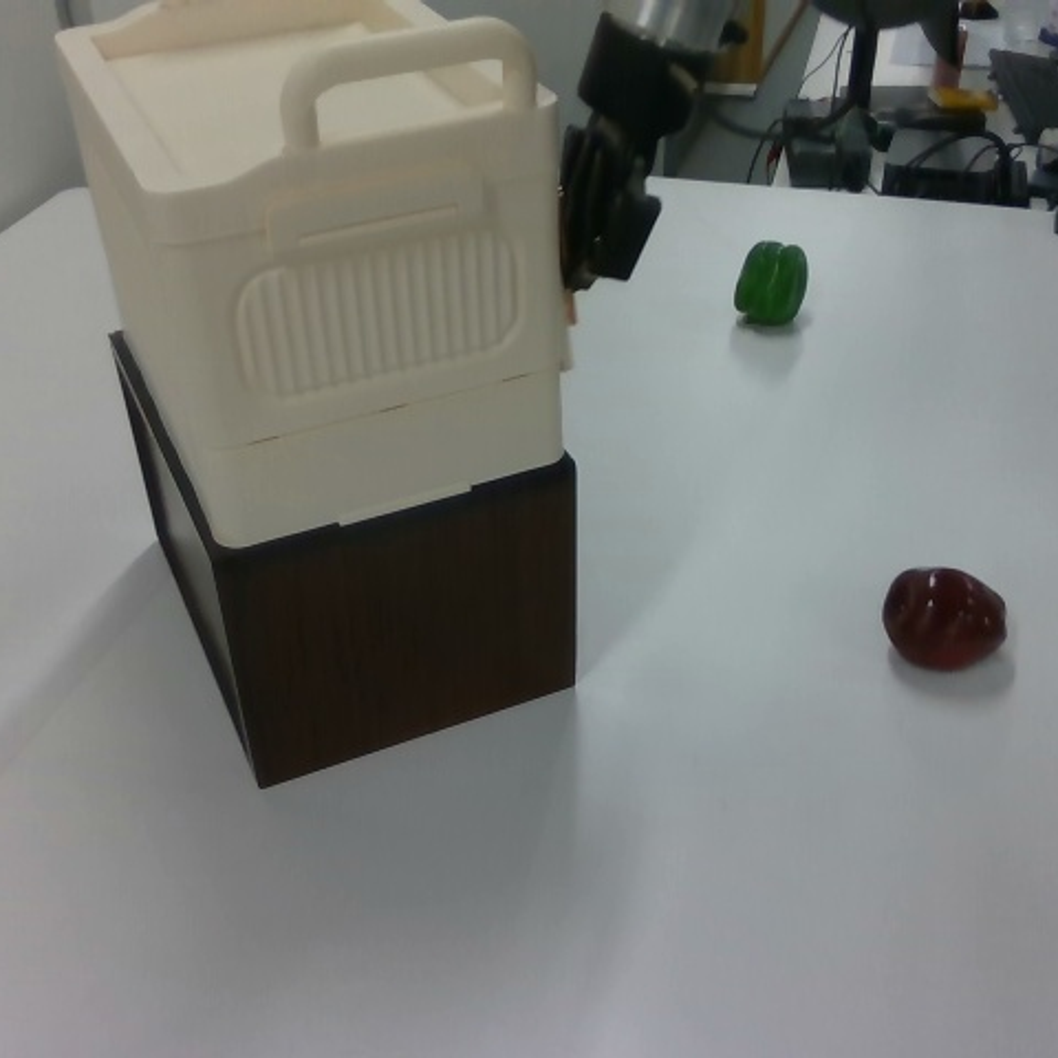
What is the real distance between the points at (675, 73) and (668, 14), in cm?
3.9
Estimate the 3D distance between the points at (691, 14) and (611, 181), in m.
0.111
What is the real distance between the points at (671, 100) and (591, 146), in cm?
7.0
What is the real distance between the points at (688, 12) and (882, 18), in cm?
12.1
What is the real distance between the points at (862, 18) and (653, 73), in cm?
13.7
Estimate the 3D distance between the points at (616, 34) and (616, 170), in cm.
8.1
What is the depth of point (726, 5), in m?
0.784
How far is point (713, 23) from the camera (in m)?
0.787
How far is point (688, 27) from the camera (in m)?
0.784
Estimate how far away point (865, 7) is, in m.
0.700
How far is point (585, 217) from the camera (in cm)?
86.5
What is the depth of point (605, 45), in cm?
81.4
